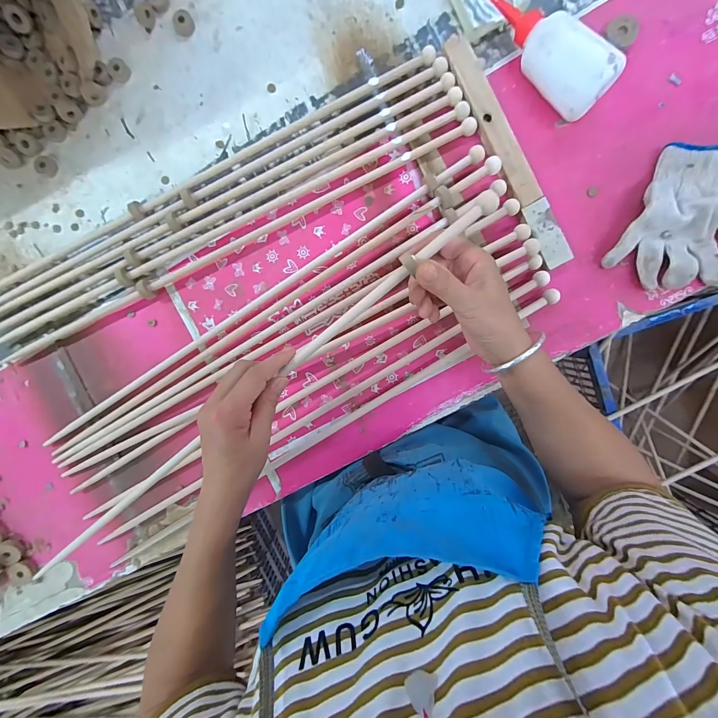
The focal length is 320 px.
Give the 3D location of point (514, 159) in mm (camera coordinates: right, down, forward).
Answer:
(184, -237, 380)

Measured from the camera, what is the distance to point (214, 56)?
41.2 centimetres

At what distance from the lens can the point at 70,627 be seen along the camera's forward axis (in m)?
0.74

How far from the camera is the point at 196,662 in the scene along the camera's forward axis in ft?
0.97

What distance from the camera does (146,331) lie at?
1.451 ft

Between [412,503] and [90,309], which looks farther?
[90,309]

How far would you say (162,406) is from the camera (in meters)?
0.44

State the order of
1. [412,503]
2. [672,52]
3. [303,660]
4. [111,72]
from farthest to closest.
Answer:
[111,72] → [672,52] → [412,503] → [303,660]

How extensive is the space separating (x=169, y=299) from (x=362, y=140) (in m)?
0.33

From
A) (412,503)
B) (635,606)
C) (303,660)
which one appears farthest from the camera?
(412,503)

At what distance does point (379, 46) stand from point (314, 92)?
96mm

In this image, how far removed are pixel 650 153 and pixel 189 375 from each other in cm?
63.7

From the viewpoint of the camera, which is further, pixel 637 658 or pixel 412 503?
pixel 412 503

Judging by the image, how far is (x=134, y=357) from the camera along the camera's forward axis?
0.45 metres

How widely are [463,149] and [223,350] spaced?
0.40m

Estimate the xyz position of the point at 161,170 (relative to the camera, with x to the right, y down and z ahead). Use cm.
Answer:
(-26.4, -25.2, 42.7)

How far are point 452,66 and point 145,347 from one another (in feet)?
1.73

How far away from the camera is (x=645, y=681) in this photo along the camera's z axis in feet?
0.50

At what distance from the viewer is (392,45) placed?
395 millimetres

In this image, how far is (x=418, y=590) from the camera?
8.90 inches

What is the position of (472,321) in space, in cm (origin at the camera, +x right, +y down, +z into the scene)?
(10.4, -3.4, 29.3)

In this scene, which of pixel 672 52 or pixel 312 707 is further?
pixel 672 52

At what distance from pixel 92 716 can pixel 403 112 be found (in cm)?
131.6
